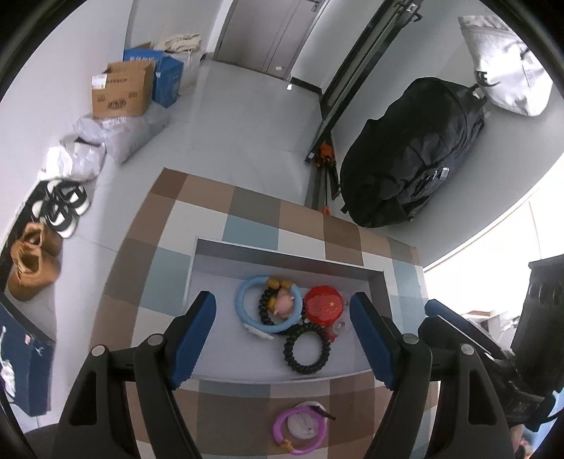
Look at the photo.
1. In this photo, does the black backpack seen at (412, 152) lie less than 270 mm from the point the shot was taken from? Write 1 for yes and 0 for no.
0
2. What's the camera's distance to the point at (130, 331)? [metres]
0.139 m.
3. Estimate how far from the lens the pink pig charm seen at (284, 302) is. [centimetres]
19.0 cm.
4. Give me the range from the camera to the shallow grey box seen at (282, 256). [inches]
6.7 in.
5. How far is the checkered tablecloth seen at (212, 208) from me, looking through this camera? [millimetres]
237 mm.
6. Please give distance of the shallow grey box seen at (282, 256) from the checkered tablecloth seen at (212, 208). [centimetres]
11.4 cm.
